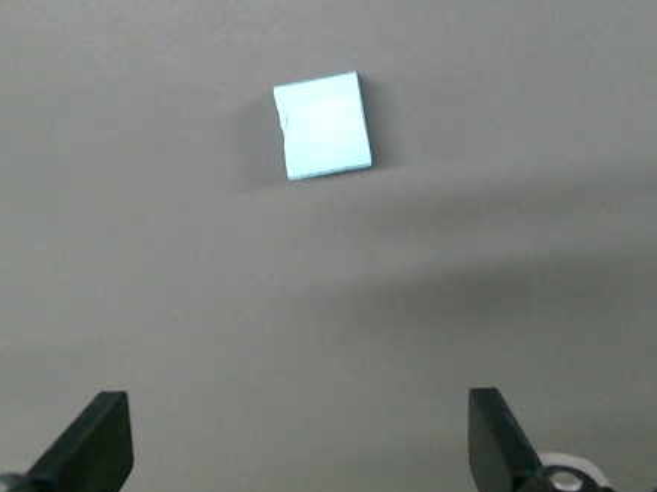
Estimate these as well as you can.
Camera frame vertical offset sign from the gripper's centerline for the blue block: Up.
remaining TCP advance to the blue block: 242 mm.
